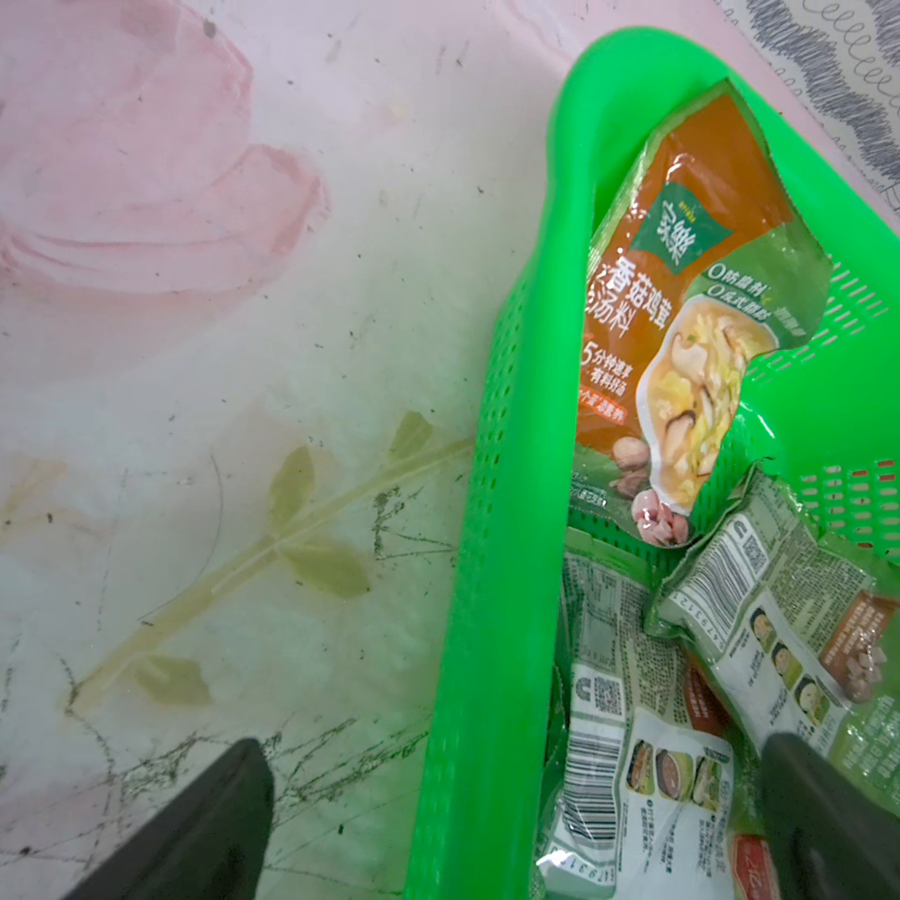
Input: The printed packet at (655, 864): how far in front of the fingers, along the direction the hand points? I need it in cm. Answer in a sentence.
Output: To be level with the printed packet at (655, 864), the gripper must still advance 4.5 centimeters.
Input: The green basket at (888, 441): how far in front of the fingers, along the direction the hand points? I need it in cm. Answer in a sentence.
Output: To be level with the green basket at (888, 441), the gripper must still advance 18.9 centimeters.
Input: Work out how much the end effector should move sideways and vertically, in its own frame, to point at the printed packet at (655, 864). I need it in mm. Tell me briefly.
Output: Shift 49 millimeters to the right and 114 millimeters down.
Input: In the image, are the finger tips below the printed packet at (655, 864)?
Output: No.
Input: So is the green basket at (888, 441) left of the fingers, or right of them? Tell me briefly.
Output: The green basket at (888, 441) lies to the gripper's right.
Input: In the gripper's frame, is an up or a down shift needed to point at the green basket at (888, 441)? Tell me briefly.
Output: Shift down.
